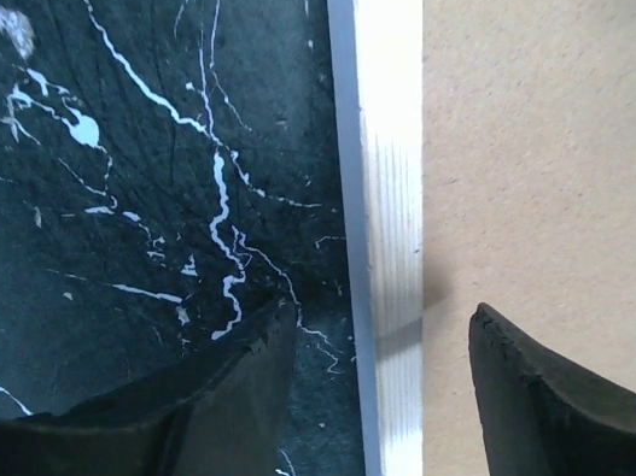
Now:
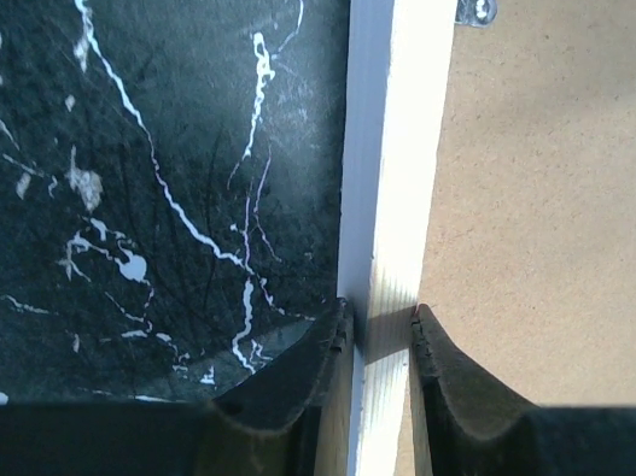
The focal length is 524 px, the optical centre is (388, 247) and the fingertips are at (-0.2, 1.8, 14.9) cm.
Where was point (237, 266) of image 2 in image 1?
[201, 135]
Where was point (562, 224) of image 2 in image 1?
[607, 85]
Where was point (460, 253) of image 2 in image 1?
[479, 114]
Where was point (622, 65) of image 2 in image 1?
out of view
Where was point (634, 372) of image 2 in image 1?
out of view
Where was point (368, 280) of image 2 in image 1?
[358, 136]
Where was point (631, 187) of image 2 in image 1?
out of view
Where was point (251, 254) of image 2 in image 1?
[215, 120]
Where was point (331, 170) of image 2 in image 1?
[294, 18]
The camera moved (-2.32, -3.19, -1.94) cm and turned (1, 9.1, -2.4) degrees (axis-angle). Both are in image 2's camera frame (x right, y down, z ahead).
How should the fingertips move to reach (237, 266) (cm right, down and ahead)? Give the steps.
In image 1: (201, 135)
Lens distortion: small
Without the rotation = (201, 135) rotated by (-1, -9.1, 2.4) degrees = (107, 127)
Parallax in y = 127 − 266 = -139 px
Pixels from centre = 127 − 247 = -120 px
Depth = (focal length × move down − pixels from centre × move ahead) / parallax = (524 × (-3.19) − (-120) × (-1.94)) / (-139) = (-1671.56 − 232.8) / (-139) = -1904.36 / (-139) = 13.7 cm
Right of the camera = (x − centre x) × depth / focal length = (237 − 388) × 13.7 / 524 = -3.9 cm
Down from the camera = (y − centre y) × depth / focal length = (266 − 247) × 13.7 / 524 = 0.5 cm
From the fingertips = (right, down, depth) − fingertips = (-3.9, 0.5, 13.7) − (-0.2, 1.8, 14.9) = (-3.7, -1.3, -1.2) cm
Between the fingers? maybe
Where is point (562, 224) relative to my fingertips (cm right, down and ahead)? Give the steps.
In image 1: (607, 85)
Lens distortion: small
Without the rotation = (607, 85) rotated by (-1, -9.1, 2.4) degrees = (520, 110)
Parallax in y = 110 − 224 = -114 px
Pixels from centre = 110 − 247 = -137 px
Depth = (focal length × move down − pixels from centre × move ahead) / parallax = (524 × (-3.19) − (-137) × (-1.94)) / (-114) = (-1671.56 − 265.78) / (-114) = -1937.34 / (-114) = 17.0 cm
Right of the camera = (x − centre x) × depth / focal length = (562 − 388) × 17.0 / 524 = 5.6 cm
Down from the camera = (y − centre y) × depth / focal length = (224 − 247) × 17.0 / 524 = -0.7 cm
From the fingertips = (right, down, depth) − fingertips = (5.6, -0.7, 17.0) − (-0.2, 1.8, 14.9) = (5.8, -2.5, 2.1) cm
Between the fingers? no
